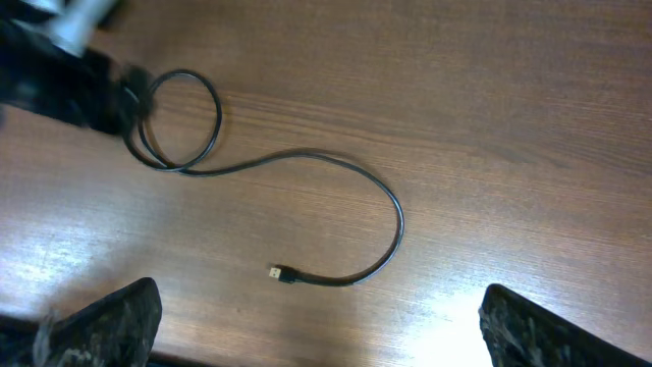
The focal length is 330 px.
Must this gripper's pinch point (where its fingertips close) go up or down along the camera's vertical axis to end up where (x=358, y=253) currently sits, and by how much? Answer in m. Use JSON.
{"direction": "down", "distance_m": 0.050}

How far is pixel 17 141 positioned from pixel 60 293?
21.5 centimetres

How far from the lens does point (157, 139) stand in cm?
41.7

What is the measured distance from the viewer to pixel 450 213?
37.8 centimetres

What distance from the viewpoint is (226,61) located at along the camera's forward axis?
1.306 ft

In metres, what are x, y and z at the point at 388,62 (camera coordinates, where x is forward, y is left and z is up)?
(0.374, -0.074, 0.135)

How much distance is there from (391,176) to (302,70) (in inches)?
6.38

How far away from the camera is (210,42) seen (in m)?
0.399

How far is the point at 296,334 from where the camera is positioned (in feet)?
1.356

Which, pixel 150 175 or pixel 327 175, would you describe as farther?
pixel 150 175

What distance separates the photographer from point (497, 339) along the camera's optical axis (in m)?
0.088

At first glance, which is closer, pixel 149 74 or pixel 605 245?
pixel 605 245

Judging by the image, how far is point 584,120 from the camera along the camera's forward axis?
352mm

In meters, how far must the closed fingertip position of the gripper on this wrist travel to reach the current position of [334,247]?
0.307

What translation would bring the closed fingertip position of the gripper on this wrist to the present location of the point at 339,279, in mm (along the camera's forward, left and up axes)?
(306, -20, -83)

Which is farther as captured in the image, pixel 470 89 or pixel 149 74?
pixel 149 74

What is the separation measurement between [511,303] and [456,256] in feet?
1.057

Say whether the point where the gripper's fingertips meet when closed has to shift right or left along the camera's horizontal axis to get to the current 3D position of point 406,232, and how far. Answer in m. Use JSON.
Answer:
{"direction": "right", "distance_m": 0.098}

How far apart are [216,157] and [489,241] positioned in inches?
13.28

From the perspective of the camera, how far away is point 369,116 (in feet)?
1.251

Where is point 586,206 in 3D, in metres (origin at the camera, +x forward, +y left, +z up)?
(0.358, -0.288, -0.027)

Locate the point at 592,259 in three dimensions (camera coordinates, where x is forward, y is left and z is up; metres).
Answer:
(0.362, -0.297, -0.085)

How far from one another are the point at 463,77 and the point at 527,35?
7.9cm

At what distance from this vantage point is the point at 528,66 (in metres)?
0.355

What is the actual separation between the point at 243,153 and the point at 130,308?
0.334m
